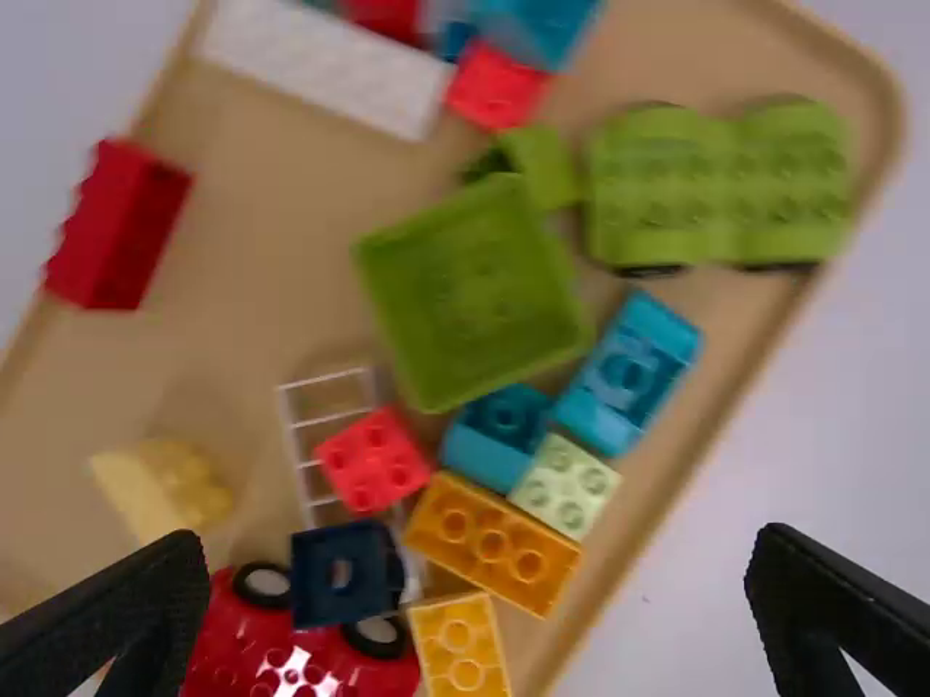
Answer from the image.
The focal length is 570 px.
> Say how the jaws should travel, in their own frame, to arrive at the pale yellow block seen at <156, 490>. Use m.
0.123 metres left, 0.069 metres down, 0.100 metres forward
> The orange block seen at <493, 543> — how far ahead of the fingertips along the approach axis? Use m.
0.095 metres
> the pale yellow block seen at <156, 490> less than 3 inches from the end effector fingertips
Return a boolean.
False
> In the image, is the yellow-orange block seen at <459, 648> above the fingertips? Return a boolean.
False
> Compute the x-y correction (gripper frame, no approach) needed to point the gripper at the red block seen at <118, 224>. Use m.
0.135 metres left, 0.024 metres up
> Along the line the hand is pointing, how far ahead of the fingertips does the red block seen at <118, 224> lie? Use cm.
14.0 centimetres
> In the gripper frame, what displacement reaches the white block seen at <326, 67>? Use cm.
6.0 centimetres left, 7.6 centimetres up, 17.8 centimetres forward
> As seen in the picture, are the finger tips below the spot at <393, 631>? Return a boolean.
False
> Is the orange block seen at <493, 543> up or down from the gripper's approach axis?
Down
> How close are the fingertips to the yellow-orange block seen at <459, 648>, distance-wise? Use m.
0.152 metres
